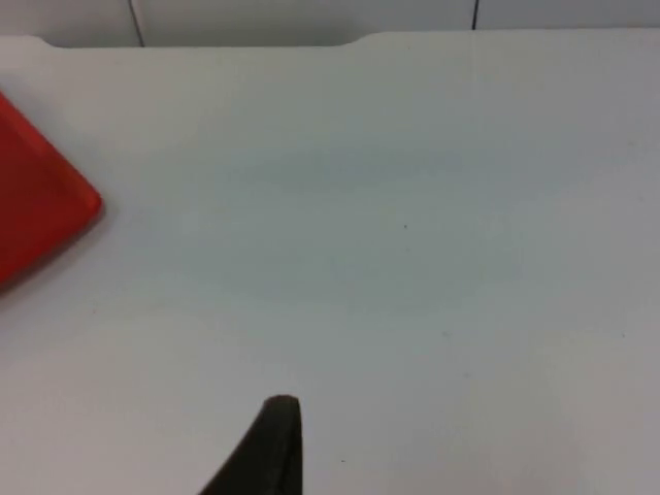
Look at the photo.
Question: what is distance of pixel [602, 446] to the camera
A: 254 millimetres
B: 399 millimetres
Answer: B

Question: Quick one: how much further out is pixel [61, 119] than pixel [467, 300]?
A: 181 millimetres
B: 107 millimetres
Answer: A

Question: From where this photo was taken, how far away is pixel [124, 367]?
A: 315 millimetres
B: 965 millimetres
C: 458 millimetres
D: 665 millimetres
Answer: C

